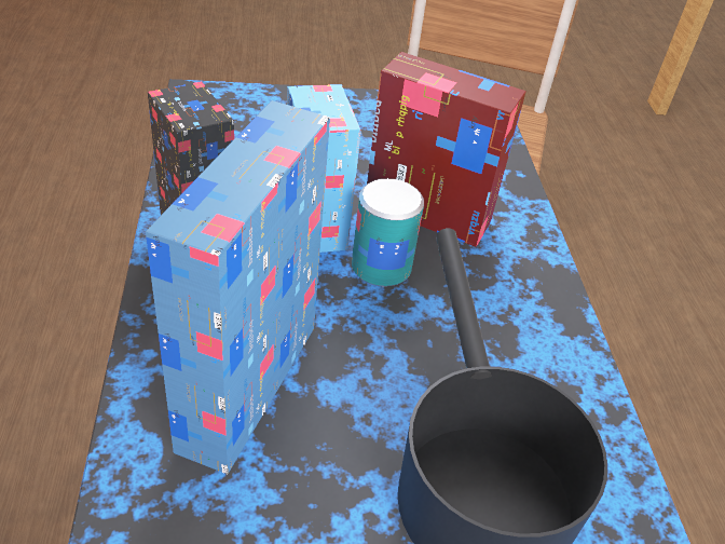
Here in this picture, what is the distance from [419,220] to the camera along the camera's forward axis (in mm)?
860

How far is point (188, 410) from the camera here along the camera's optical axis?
0.658 metres

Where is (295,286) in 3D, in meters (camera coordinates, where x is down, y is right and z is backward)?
(0.014, -0.064, -0.723)

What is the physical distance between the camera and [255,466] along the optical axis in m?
0.713

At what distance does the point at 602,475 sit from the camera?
0.634 meters

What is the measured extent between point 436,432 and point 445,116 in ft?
1.204

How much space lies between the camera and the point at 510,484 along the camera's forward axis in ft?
2.364

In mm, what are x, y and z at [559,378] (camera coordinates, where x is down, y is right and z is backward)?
(116, 215, -829)

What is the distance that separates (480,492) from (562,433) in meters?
0.095

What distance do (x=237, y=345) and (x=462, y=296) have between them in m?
0.242

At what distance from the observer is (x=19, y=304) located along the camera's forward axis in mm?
2036

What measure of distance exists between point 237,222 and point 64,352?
155.8cm

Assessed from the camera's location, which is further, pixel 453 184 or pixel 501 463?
pixel 453 184

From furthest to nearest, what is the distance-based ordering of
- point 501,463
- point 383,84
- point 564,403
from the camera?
point 383,84, point 501,463, point 564,403

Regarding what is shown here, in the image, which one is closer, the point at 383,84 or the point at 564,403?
the point at 564,403

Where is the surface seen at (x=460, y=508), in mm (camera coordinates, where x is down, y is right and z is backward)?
(217, 90, -696)

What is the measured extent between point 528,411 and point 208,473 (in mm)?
307

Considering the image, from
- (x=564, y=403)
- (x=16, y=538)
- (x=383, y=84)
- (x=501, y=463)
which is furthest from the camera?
(x=16, y=538)

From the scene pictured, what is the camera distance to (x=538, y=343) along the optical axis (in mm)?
864

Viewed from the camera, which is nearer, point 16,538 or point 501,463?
point 501,463

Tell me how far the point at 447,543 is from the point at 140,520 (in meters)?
0.266

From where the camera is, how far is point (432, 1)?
6.635 ft

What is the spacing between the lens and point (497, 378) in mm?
712
